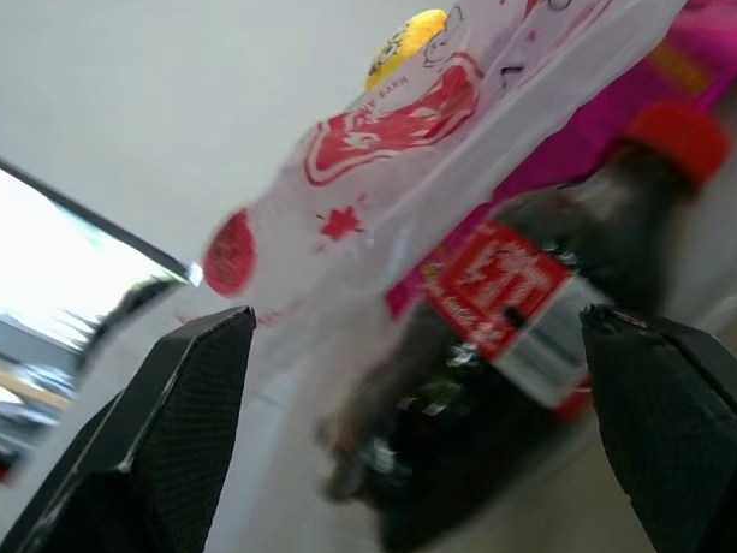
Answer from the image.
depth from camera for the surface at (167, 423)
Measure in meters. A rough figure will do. 0.06
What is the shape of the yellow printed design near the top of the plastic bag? The yellow design appears rounded.
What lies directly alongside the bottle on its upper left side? A bright pink item and a whitish plastic bag with red printed designs lie alongside the bottle.
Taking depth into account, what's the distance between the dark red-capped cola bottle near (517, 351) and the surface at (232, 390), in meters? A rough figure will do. 0.06
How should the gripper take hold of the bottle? The gripper should close firmly but gently around the sides of the bottle's body, keeping clear of the loose plastic bag beside it.
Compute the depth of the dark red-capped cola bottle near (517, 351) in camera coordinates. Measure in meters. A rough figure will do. 0.11
